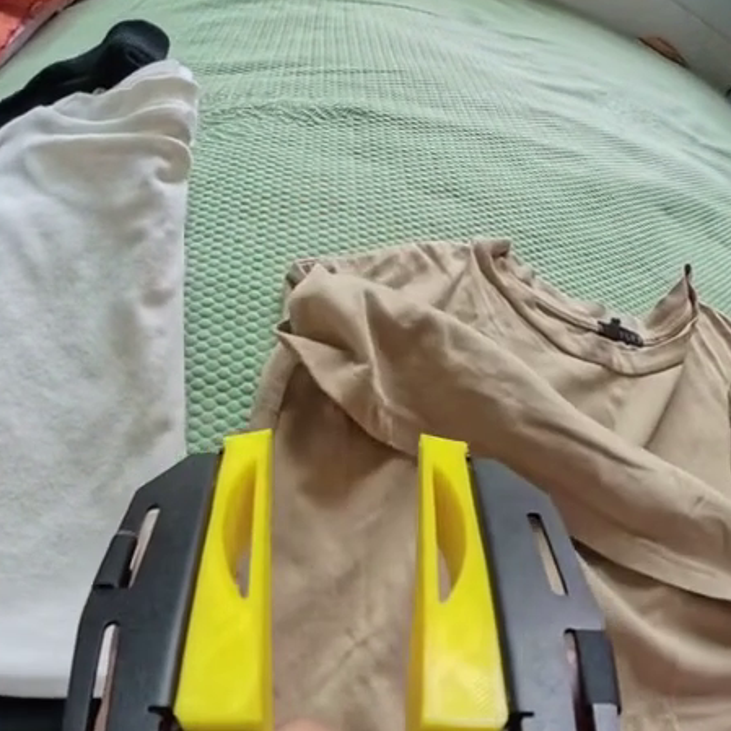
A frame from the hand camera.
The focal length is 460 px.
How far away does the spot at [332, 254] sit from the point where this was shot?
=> roughly 30.8 cm
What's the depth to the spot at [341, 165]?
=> roughly 36.7 cm
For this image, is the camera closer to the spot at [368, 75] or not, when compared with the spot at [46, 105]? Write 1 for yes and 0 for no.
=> 0
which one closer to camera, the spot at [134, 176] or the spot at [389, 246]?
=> the spot at [134, 176]
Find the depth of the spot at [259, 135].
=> roughly 36.7 cm
